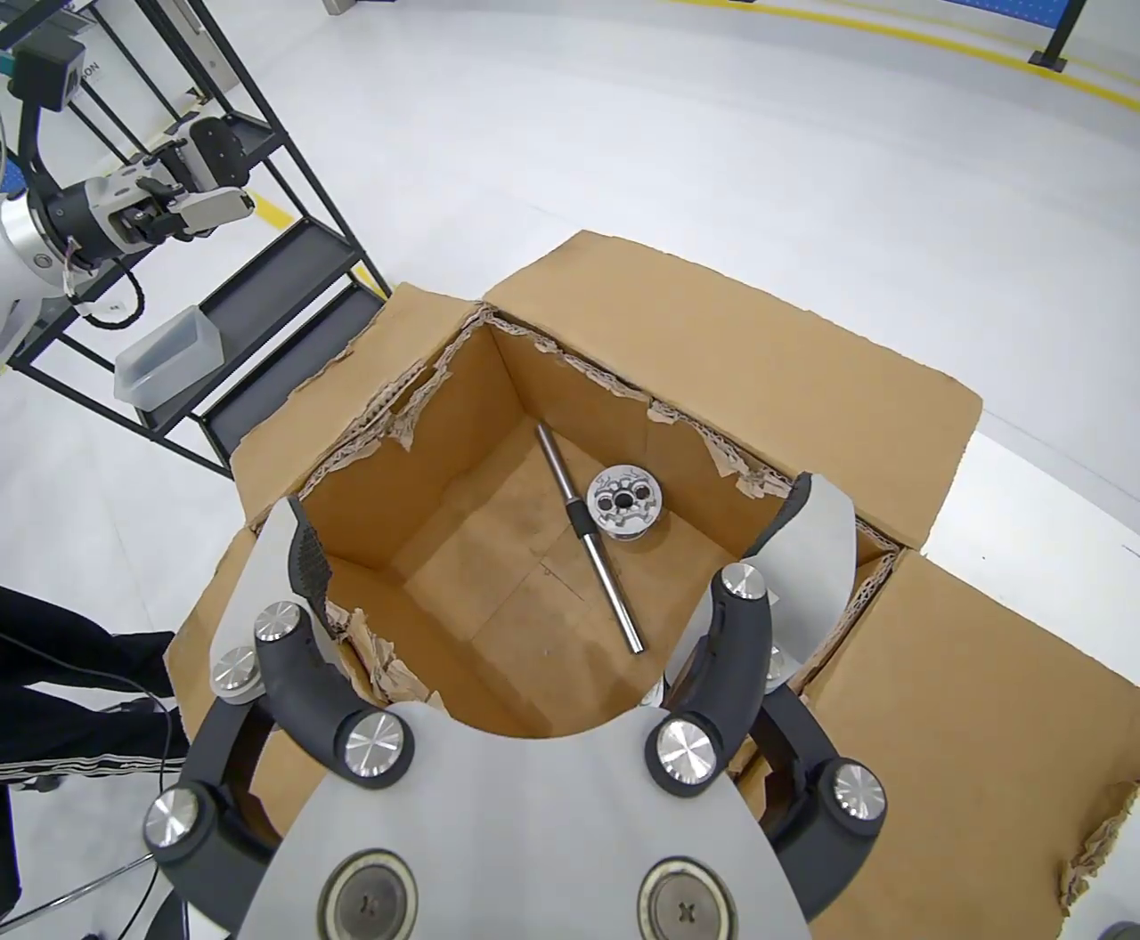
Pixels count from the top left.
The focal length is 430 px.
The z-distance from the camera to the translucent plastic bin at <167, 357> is 1113mm.
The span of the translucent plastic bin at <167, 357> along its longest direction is 296mm.
